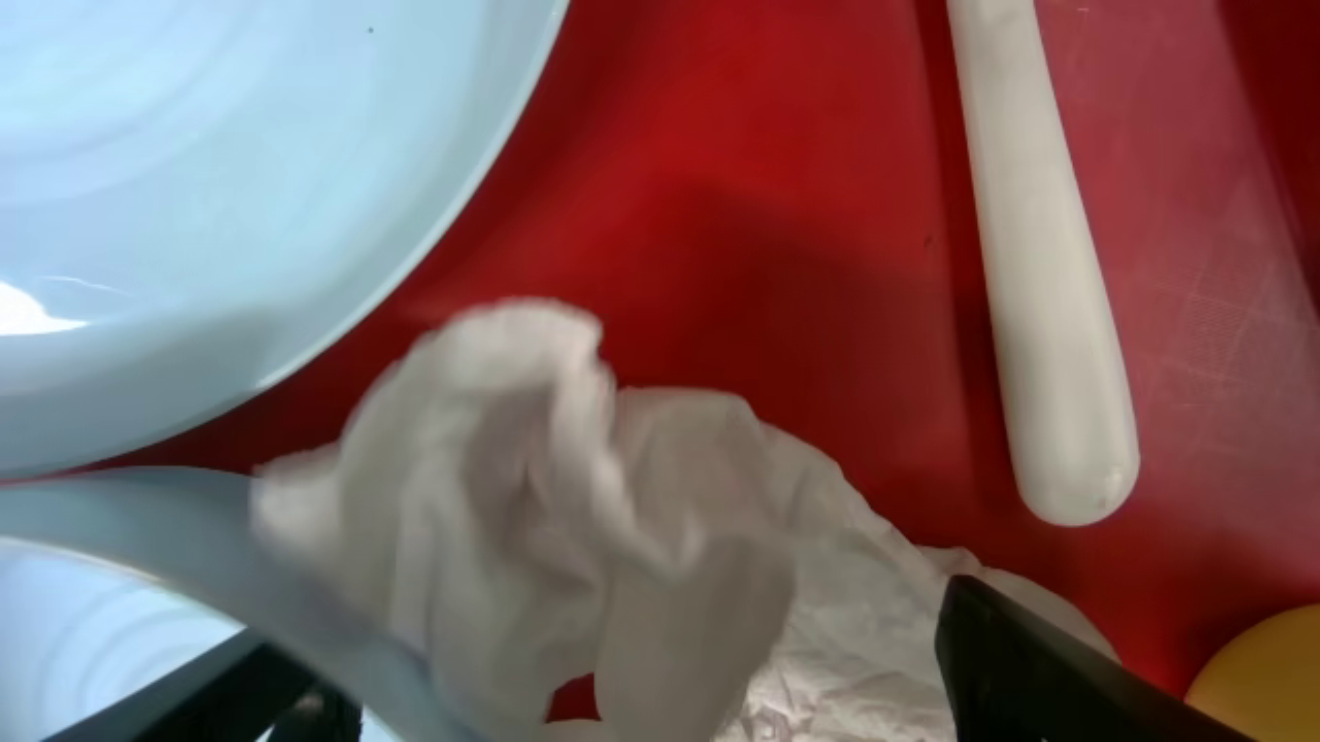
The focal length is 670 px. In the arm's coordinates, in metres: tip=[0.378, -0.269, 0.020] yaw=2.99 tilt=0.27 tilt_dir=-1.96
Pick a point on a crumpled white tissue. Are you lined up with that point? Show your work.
Crumpled white tissue: at (555, 516)
Going straight down, the gripper lands at: (648, 554)
Gap right in the image ≈ -0.015 m
Gap up in the image ≈ 0.007 m
Image right, in the arm's axes = (cos(yaw), sin(yaw)) = (cos(2.99), sin(2.99)) = (-0.989, 0.151)
Image up, in the arm's axes = (-sin(yaw), cos(yaw)) = (-0.151, -0.989)
Move = gap right * image right + gap up * image up = -0.015 * (-0.989, 0.151) + 0.007 * (-0.151, -0.989) = (0.014, -0.009) m
New position = tip + move = (0.378, -0.269) + (0.014, -0.009) = (0.392, -0.278) m
Distance to move = sqrt(0.014^2 + (-0.009)^2) = 0.017 m
Lined up (within 0.02 m)? 0.017 < 0.02, so yes
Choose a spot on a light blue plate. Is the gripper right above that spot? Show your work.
Light blue plate: at (209, 163)
Going straight down, the gripper lands at: (648, 554)
Gap right in the image ≈ -0.065 m
Gap up in the image ≈ 0.063 m
Image right, in the arm's axes = (cos(yaw), sin(yaw)) = (cos(2.99), sin(2.99)) = (-0.989, 0.151)
Image up, in the arm's axes = (-sin(yaw), cos(yaw)) = (-0.151, -0.989)
Move = gap right * image right + gap up * image up = -0.065 * (-0.989, 0.151) + 0.063 * (-0.151, -0.989) = (0.055, -0.072) m
New position = tip + move = (0.378, -0.269) + (0.055, -0.072) = (0.433, -0.341) m
Distance to move = sqrt(0.055^2 + (-0.072)^2) = 0.091 m
Lined up (within 0.02 m)? 0.091 >= 0.02, so no
